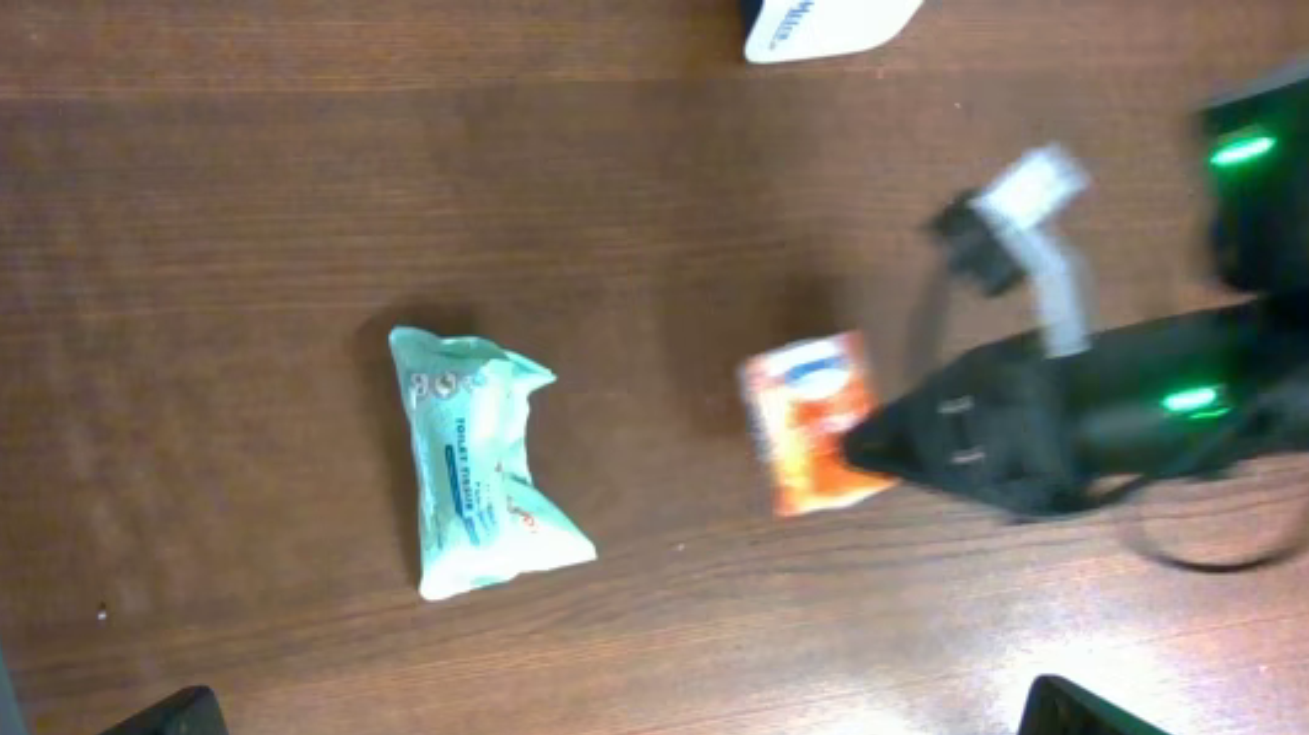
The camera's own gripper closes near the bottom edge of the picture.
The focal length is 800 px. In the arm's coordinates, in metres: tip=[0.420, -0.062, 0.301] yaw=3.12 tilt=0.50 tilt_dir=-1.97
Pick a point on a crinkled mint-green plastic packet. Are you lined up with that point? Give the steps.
Crinkled mint-green plastic packet: pixel (498, 532)
Spot straight below the gripper: (508, 521)
Offset right in the picture ≈ -0.004 m
Offset up in the picture ≈ -0.004 m
Picture right, in the arm's axes = (cos(yaw), sin(yaw)) = (cos(3.12), sin(3.12)) = (-1.000, 0.022)
Picture up, in the arm's axes = (-sin(yaw), cos(yaw)) = (-0.022, -1.000)
Move = offset right × picture right + offset up × picture up = -0.004 × (-1.000, 0.022) + (-0.004) × (-0.022, -1.000) = (0.004, 0.004) m
Goal = tip + move = (0.420, -0.062) + (0.004, 0.004) = (0.424, -0.058) m
Distance to move = √(0.004² + 0.004²) = 0.006 m
Lined up (within 0.02 m)? 0.006 < 0.02, so yes
